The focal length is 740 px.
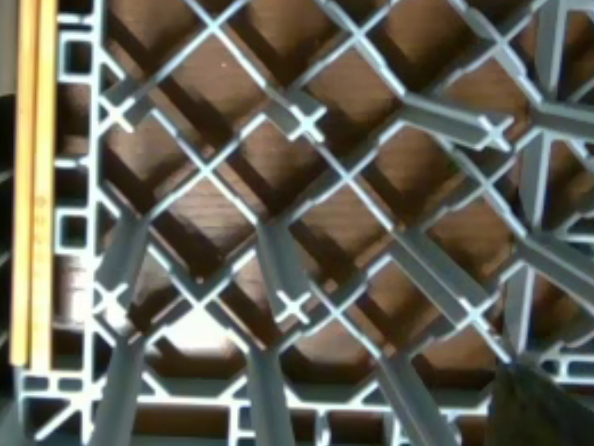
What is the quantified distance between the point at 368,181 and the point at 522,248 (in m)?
0.065

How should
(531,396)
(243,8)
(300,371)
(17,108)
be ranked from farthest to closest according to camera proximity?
(300,371) → (243,8) → (17,108) → (531,396)

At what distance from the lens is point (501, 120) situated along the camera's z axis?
0.699 feet

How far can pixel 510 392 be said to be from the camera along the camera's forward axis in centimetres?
9.2

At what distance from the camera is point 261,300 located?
0.312m

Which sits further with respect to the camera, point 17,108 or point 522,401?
point 17,108

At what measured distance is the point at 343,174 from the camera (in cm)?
28.2

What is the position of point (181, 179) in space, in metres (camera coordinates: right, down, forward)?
(-0.047, -0.018, 0.297)

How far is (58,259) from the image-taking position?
0.295 m

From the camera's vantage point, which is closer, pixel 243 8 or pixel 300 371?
pixel 243 8

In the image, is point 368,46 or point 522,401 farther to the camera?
point 368,46

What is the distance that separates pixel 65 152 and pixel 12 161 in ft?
0.069

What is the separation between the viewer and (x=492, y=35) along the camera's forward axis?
0.279 metres

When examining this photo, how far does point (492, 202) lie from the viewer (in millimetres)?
302

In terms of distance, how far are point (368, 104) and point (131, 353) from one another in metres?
0.135

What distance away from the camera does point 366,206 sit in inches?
12.10

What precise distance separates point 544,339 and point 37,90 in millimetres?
226

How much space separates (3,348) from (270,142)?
0.438ft

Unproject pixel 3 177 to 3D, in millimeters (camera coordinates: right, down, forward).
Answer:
(-107, -17, 259)

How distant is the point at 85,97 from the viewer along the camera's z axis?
0.278 metres

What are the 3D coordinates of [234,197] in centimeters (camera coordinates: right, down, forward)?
(-2.5, -1.0, 28.9)

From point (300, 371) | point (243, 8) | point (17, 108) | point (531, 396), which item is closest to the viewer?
point (531, 396)

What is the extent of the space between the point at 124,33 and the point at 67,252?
0.088 m
